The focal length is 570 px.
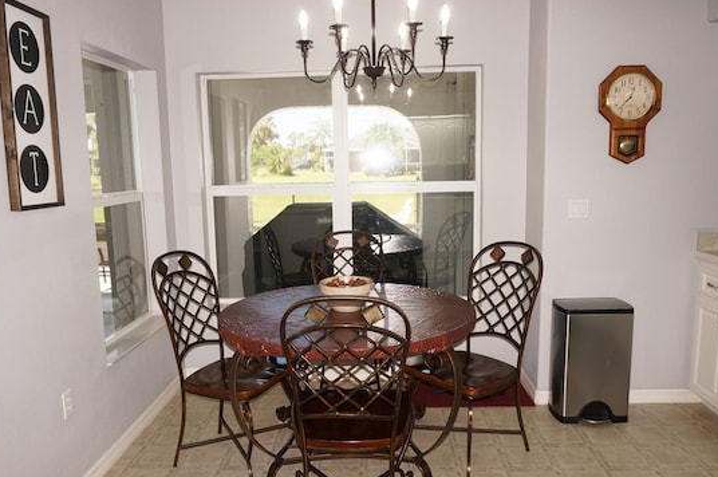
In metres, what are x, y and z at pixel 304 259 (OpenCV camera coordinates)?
(-0.37, 0.14, 3.89)

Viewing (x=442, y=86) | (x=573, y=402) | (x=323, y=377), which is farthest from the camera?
(x=442, y=86)

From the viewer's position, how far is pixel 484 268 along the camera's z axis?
3.09m

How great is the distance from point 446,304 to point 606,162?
1.36m

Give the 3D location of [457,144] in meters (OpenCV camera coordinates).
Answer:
(0.65, -0.62, 3.80)

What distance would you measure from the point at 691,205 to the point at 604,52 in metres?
1.00

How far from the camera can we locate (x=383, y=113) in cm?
379

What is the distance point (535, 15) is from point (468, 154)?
0.91 meters

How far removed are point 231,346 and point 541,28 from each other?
8.17 ft

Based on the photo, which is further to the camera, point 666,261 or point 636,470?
point 666,261

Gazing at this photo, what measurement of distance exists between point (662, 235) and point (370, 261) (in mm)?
1713

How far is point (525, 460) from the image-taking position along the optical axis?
9.14 feet

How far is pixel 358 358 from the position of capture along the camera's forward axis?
6.58 feet

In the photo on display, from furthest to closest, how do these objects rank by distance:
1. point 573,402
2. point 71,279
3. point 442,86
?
point 442,86 > point 573,402 > point 71,279

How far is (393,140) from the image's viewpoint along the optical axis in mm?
3803

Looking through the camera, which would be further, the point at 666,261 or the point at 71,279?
the point at 666,261

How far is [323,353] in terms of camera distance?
6.68 feet

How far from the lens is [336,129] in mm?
3790

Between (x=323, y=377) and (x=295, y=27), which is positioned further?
(x=295, y=27)

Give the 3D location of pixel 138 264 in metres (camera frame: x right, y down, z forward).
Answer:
(-1.37, 0.16, 3.50)

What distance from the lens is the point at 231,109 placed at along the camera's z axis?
3841 mm

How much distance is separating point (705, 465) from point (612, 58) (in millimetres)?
2142

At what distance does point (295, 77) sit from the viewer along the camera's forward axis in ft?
12.3
